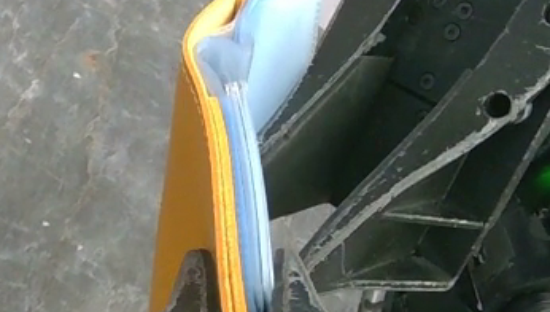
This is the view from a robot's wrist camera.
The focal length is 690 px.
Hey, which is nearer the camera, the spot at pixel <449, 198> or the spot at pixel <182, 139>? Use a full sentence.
Of the spot at pixel <449, 198> and the spot at pixel <182, 139>, nearest the camera position is the spot at pixel <182, 139>.

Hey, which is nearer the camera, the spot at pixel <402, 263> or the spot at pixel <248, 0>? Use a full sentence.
Of the spot at pixel <402, 263> and the spot at pixel <248, 0>, nearest the camera position is the spot at pixel <248, 0>.

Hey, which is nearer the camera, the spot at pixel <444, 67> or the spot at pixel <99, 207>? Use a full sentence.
Of the spot at pixel <444, 67> and the spot at pixel <99, 207>, nearest the camera position is the spot at pixel <444, 67>.

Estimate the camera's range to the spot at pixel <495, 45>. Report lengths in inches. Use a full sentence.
Along the camera's viewing axis, the spot at pixel <495, 45> is 8.0 inches out.

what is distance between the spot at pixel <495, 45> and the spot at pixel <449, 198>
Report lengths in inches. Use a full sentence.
The real-world distance between the spot at pixel <495, 45> and the spot at pixel <449, 198> is approximately 2.0 inches.

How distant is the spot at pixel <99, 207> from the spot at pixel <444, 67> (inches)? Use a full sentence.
Measured point to point, the spot at pixel <444, 67> and the spot at pixel <99, 207> are 10.3 inches apart.

